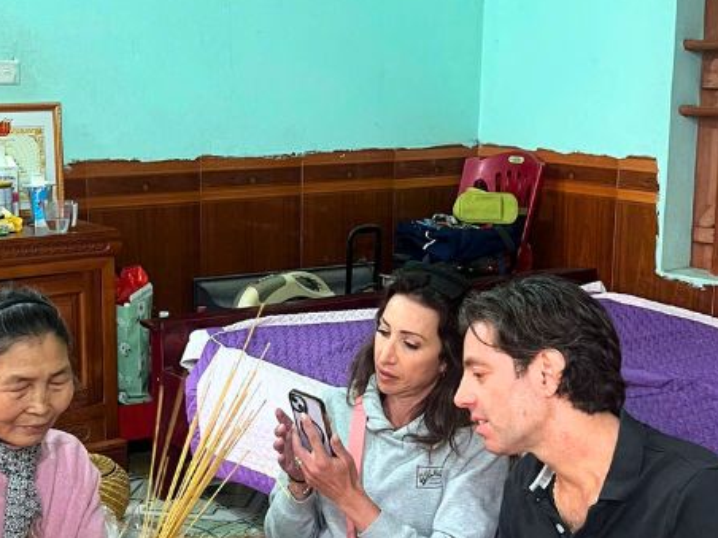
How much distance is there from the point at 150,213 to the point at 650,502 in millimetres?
3064

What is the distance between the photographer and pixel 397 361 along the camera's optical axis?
217 centimetres

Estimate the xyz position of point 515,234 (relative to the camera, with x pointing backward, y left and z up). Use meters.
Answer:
(-4.84, -0.64, 0.14)

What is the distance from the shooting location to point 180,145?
14.6ft

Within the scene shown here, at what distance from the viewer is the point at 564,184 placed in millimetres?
4885

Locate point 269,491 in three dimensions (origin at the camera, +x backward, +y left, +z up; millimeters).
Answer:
(-3329, 256, -635)

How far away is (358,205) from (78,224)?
1.43 metres

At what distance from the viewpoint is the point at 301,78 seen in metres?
4.71

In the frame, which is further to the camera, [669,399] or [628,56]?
[628,56]

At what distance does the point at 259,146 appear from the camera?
4.65m

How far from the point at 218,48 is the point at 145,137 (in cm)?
46

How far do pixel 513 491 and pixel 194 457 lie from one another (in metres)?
0.65

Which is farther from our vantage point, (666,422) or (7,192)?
(7,192)

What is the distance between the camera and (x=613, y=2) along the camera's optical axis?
4601 mm

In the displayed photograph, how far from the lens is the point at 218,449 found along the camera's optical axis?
7.11 ft

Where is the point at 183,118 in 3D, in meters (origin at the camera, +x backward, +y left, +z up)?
(-4.43, 0.67, 0.58)

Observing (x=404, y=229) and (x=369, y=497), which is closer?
(x=369, y=497)

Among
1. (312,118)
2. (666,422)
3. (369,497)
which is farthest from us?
(312,118)

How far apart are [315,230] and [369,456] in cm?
271

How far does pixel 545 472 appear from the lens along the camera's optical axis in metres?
1.77

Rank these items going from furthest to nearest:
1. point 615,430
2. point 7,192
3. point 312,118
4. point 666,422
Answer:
1. point 312,118
2. point 7,192
3. point 666,422
4. point 615,430

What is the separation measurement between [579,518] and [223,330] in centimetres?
204

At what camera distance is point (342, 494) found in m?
1.97
